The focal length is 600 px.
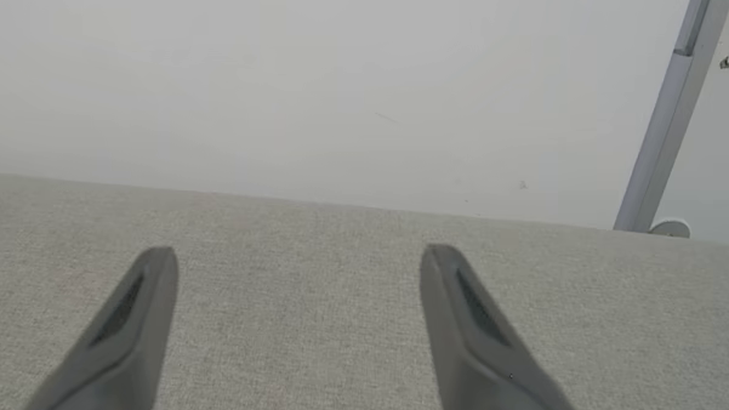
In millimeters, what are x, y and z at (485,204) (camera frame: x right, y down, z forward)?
(126, -1, 659)

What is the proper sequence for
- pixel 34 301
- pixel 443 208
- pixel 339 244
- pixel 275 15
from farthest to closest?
1. pixel 443 208
2. pixel 275 15
3. pixel 339 244
4. pixel 34 301

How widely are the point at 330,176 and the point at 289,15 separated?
6.90 inches

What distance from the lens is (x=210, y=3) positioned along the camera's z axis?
544 millimetres

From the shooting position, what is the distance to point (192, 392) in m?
0.29

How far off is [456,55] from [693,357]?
32.3cm

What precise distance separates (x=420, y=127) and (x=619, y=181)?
21.0 centimetres

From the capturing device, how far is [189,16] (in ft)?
1.80

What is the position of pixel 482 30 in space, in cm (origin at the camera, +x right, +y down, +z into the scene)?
(10.8, -16.1, 56.7)

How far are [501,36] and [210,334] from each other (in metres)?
0.39

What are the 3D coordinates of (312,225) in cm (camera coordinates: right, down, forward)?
(-3.8, 1.5, 44.0)

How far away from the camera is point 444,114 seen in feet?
2.00

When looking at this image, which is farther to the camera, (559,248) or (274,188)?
(274,188)

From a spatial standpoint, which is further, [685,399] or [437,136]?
[437,136]

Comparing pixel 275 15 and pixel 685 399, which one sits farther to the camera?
pixel 275 15

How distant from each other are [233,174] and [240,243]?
0.797 feet

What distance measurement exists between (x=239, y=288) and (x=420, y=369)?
0.12 m

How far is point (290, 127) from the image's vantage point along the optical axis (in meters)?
0.61

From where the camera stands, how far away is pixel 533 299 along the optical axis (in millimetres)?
394

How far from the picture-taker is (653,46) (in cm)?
57.9

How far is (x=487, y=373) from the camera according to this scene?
0.08 m

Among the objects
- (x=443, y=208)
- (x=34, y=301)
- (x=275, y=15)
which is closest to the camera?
(x=34, y=301)

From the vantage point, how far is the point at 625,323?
0.39 m
